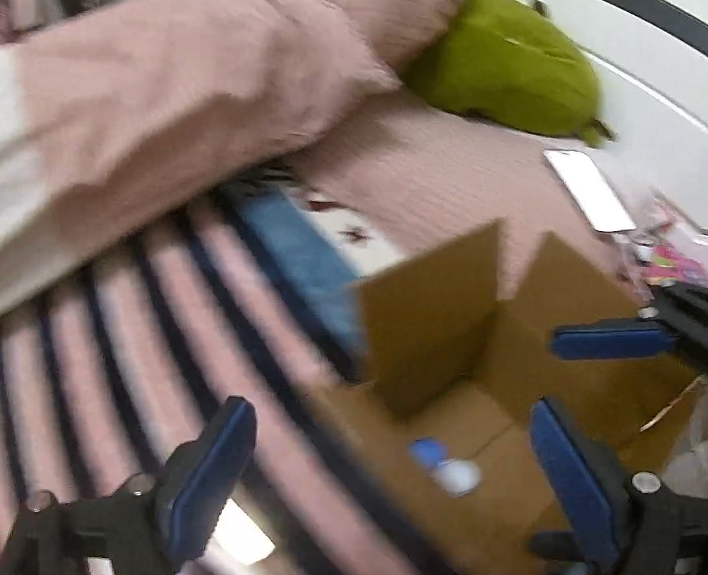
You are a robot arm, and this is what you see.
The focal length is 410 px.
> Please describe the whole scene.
A gripper with blue pads is held over a bed with pink and dark striped bedding. An open cardboard box sits on the bed, with pillows and a green plush item further back. The picture is a little blurry, and a flat white item lies near the right side.
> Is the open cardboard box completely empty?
No, there are a small blue item and a small white item inside it.
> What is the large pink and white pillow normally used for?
Resting your head on
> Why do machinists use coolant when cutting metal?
It carries away heat and reduces friction, which helps the cutting tool last longer.
> Camera distance of the white headboard near 691,63 (inches)? Number only.
15.4
